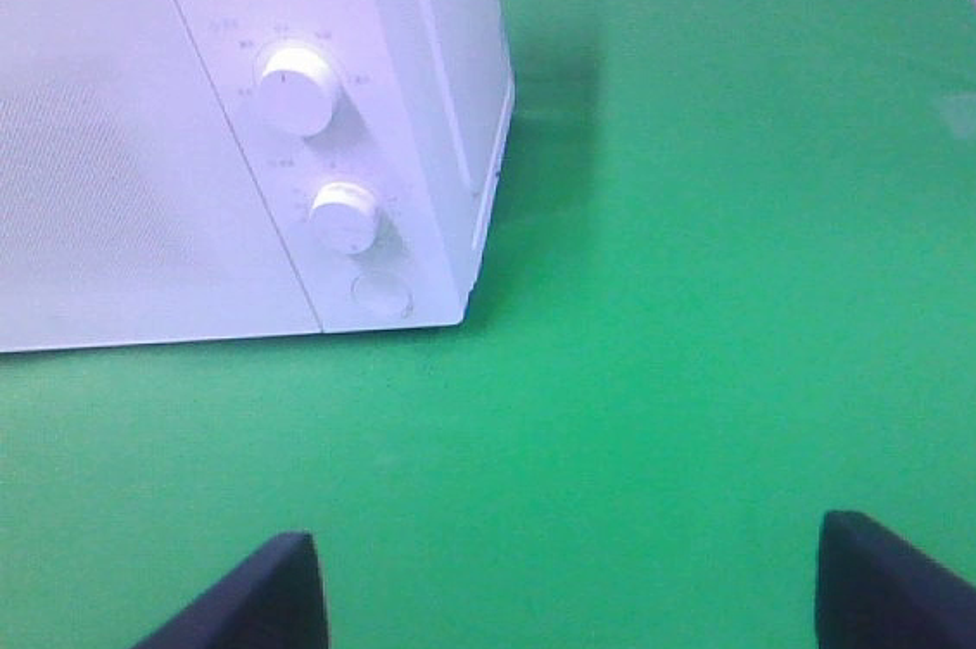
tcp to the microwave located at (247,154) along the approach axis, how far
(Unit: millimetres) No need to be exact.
about 376 millimeters
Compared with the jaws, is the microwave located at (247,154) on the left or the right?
left
